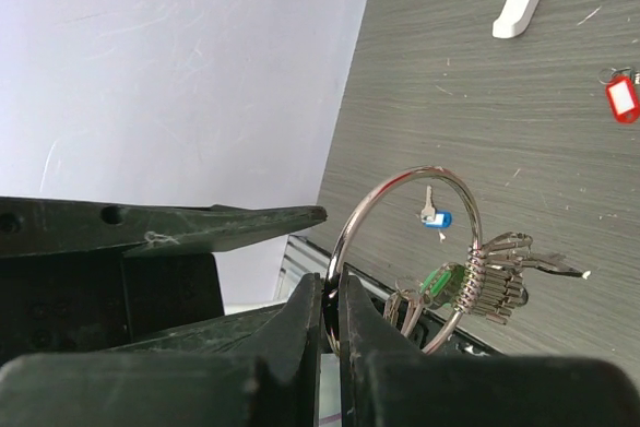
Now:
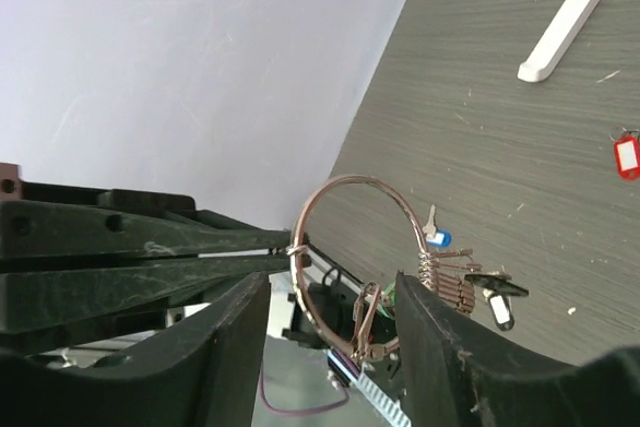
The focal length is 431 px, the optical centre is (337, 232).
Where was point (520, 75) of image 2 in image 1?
[495, 33]
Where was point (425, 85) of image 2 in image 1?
[403, 63]
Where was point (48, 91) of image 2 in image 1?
[27, 137]
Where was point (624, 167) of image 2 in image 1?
[620, 111]
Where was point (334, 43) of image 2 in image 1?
[306, 37]
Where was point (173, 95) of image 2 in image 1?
[151, 119]
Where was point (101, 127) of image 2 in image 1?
[85, 163]
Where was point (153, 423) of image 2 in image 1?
on the gripper
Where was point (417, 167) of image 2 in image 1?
[407, 149]
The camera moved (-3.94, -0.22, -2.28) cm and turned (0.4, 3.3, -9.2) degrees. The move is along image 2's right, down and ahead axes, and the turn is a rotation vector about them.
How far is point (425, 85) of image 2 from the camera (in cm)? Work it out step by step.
In image 1: (403, 63)
Lens distortion: small
With the camera's turn undone = (403, 63) rotated by (-0.4, -3.3, 9.2) degrees = (403, 79)
Parallax in x = 403 − 425 = -22 px
Pixels from centre = 403 − 337 = 66 px
Depth = (focal length × move right − pixels from centre × move ahead) ÷ parallax = (431 × (-3.94) − 66 × (-2.28)) ÷ (-22) = (-1698.14 − (-150.48)) ÷ (-22) = -1547.66 ÷ (-22) = 70.3 cm
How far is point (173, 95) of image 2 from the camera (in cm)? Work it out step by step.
In image 1: (151, 119)
Lens distortion: small
With the camera's turn undone = (151, 119) rotated by (-0.4, -3.3, 9.2) degrees = (142, 88)
Parallax in x = 142 − 173 = -31 px
Pixels from centre = 142 − 337 = -195 px
Depth = (focal length × move right − pixels from centre × move ahead) ÷ parallax = (431 × (-3.94) − (-195) × (-2.28)) ÷ (-31) = (-1698.14 − 444.6) ÷ (-31) = -2142.74 ÷ (-31) = 69.1 cm
